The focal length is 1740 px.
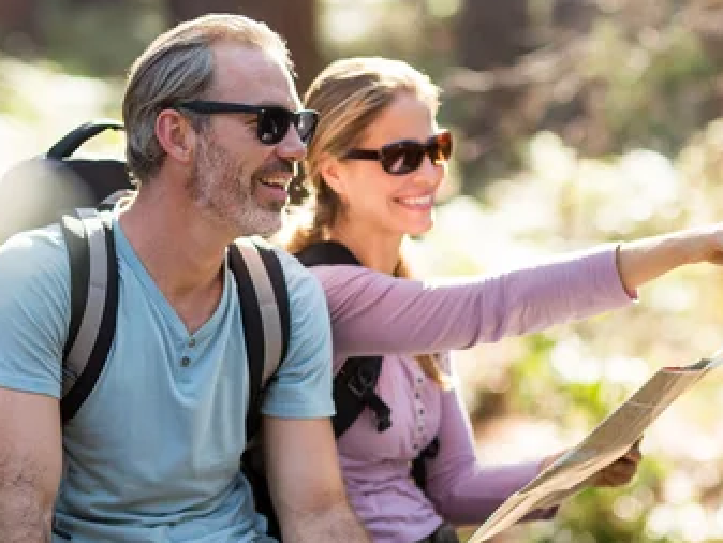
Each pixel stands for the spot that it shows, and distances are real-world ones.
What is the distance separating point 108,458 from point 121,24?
1010 inches

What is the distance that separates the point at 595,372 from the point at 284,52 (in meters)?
4.91

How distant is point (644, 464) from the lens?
7.12 meters

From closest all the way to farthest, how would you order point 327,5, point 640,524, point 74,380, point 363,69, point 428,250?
point 74,380 < point 363,69 < point 640,524 < point 428,250 < point 327,5

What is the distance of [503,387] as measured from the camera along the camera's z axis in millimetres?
9050

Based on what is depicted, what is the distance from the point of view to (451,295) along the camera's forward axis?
360 cm

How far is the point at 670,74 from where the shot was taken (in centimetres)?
1566

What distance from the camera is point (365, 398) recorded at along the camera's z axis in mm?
3703

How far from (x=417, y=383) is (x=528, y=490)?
2.10 ft

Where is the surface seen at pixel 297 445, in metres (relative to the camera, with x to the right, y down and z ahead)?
(-0.13, 0.34, 3.41)

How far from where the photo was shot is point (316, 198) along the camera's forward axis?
395cm

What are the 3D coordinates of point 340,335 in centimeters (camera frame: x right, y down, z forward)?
(-5, 14, 365)

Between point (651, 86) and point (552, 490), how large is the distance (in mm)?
11589

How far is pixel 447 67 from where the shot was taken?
22.0m

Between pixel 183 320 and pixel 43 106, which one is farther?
pixel 43 106

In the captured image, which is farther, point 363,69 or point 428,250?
point 428,250

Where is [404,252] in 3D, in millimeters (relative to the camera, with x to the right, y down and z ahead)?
(99, -45, 4022)

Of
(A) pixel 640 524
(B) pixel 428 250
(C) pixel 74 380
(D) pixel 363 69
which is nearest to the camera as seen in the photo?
(C) pixel 74 380

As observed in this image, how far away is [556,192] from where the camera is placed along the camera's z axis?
10569 millimetres

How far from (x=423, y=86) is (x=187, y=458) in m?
1.09

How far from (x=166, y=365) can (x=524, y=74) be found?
8.82 metres

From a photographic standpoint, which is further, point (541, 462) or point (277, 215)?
point (541, 462)

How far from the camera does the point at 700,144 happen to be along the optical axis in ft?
34.7
